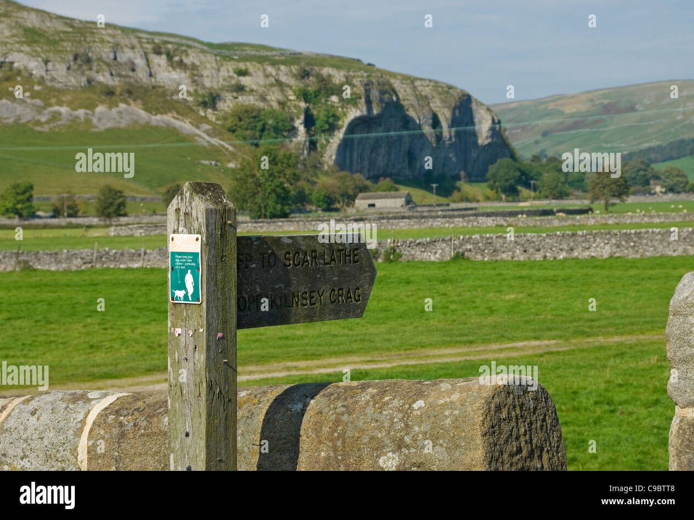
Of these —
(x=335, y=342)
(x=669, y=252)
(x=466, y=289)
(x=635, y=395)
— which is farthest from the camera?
(x=669, y=252)

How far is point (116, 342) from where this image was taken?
65.7ft

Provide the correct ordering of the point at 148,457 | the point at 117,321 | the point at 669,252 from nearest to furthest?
the point at 148,457
the point at 117,321
the point at 669,252

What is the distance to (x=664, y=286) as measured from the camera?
2668cm

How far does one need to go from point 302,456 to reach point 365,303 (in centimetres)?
104

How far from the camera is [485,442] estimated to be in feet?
13.9

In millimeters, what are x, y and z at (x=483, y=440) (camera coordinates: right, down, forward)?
(749, 992, 4242)

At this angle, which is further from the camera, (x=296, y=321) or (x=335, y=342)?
(x=335, y=342)

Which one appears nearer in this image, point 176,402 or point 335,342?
point 176,402

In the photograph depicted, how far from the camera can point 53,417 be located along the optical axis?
5067 mm

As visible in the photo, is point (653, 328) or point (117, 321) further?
point (117, 321)

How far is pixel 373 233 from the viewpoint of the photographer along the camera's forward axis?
151ft

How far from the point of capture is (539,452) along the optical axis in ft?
15.0

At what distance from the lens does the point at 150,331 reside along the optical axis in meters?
21.7

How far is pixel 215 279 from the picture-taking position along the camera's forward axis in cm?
398

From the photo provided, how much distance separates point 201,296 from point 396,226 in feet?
197

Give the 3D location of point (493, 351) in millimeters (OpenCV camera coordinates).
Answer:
(3293, 2057, 17327)

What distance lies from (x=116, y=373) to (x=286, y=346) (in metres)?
4.44

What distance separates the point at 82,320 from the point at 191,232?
20.8 metres

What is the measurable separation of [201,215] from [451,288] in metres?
24.2

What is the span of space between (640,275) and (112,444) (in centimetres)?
2779

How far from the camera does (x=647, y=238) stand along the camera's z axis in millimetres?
35245
